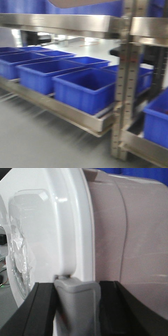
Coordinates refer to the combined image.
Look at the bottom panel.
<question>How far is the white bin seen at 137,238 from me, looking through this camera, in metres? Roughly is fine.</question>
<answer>0.15 metres</answer>
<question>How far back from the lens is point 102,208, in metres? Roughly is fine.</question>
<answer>0.13 metres</answer>
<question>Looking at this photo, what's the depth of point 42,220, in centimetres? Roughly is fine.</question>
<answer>12 centimetres</answer>
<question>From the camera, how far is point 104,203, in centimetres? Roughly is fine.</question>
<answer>13 centimetres</answer>
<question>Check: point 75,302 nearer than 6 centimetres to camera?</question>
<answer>no</answer>
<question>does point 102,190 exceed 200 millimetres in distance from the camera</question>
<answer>no</answer>
